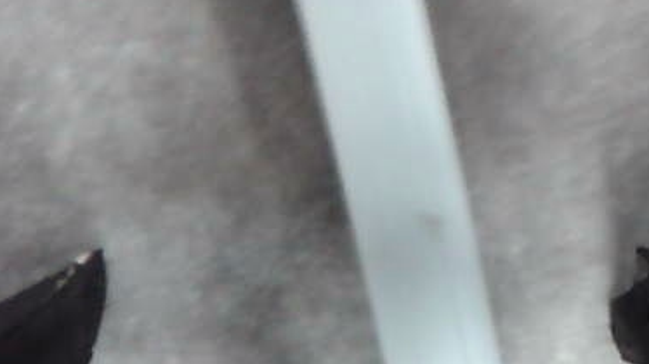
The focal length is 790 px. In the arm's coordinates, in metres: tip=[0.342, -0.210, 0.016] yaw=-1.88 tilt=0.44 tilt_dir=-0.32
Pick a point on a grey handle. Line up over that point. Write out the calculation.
Grey handle: pixel (380, 172)
Where the gripper would land: (368, 278)
Gap right in the image: about 0.002 m
Gap up in the image: about 0.017 m
Image right, in the arm's axes = (cos(yaw), sin(yaw)) = (cos(-1.88), sin(-1.88)) = (-0.304, -0.953)
Image up, in the arm's axes = (-sin(yaw), cos(yaw)) = (0.953, -0.304)
Move = gap right * image right + gap up * image up = 0.002 * (-0.304, -0.953) + 0.017 * (0.953, -0.304) = (0.016, -0.007) m
Goal = tip + move = (0.342, -0.210) + (0.016, -0.007) = (0.358, -0.217) m
Length of the move = sqrt(0.016^2 + (-0.007)^2) = 0.017 m
Already lined up (within 0.02 m)? 0.017 < 0.02, so yes
